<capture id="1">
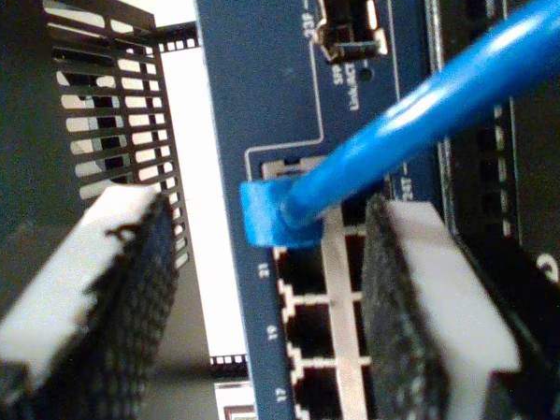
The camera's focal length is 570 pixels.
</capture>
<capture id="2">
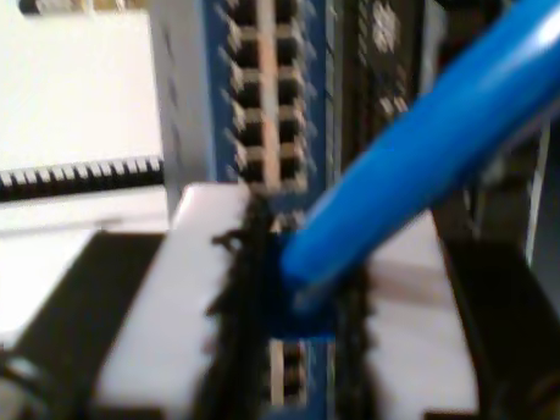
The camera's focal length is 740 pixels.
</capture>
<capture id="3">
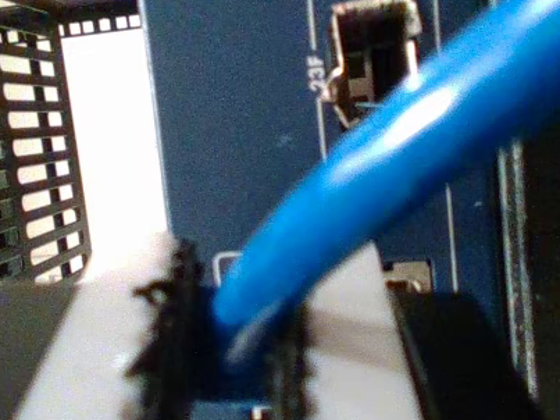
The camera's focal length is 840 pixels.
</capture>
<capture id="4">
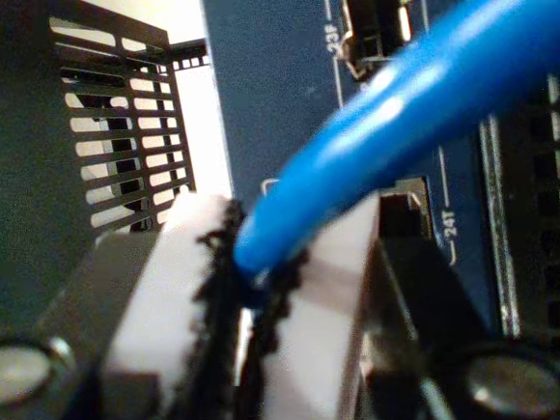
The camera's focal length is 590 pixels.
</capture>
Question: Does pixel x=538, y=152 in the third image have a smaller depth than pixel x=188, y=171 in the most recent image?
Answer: Yes.

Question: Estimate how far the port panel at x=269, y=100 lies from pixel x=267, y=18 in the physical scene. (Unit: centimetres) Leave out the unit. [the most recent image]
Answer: 1.5

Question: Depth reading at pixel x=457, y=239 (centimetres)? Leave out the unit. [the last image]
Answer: 10.8

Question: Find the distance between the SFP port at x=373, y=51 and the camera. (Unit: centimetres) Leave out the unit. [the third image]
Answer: 11.6

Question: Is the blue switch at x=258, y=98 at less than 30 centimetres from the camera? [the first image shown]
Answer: Yes.

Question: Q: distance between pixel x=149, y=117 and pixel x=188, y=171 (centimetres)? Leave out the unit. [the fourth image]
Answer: 8.3

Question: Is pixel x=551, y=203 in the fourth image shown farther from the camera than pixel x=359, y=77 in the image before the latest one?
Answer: No.

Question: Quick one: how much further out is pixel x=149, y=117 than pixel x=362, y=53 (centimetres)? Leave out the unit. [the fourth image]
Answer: 36.7

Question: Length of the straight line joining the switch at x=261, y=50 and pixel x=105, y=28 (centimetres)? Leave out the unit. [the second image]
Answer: 219.7

